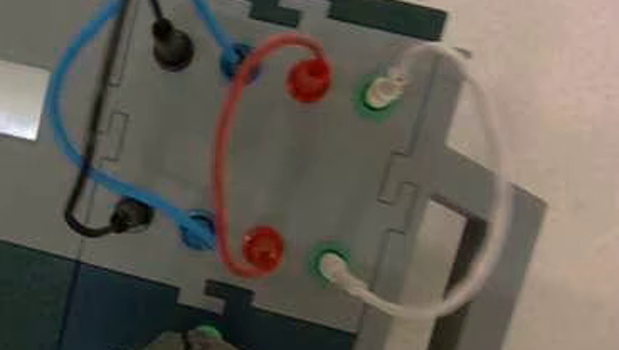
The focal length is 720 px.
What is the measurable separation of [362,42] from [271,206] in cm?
5.9

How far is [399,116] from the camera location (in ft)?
0.800

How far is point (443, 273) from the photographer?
0.953ft

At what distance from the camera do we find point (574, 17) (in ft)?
1.044

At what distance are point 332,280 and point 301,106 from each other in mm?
57

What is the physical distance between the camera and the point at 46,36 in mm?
229

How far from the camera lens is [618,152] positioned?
0.322 metres

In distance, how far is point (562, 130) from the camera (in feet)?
1.049

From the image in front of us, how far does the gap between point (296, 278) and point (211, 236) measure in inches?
1.27

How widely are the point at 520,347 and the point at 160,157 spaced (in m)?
0.178

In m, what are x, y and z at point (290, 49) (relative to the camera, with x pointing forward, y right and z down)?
(0.238, -0.008, -0.040)

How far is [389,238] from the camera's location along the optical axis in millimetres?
244

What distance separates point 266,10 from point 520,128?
0.131 metres

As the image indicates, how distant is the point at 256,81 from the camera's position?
23.8cm

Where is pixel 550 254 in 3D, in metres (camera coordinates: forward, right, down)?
(0.321, 0.096, 0.034)

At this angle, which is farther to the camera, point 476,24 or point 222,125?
point 476,24

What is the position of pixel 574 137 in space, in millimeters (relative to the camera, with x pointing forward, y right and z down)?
(320, 103, -14)

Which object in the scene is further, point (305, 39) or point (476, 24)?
point (476, 24)

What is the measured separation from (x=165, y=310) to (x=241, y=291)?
26mm

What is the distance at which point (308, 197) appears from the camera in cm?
24.1
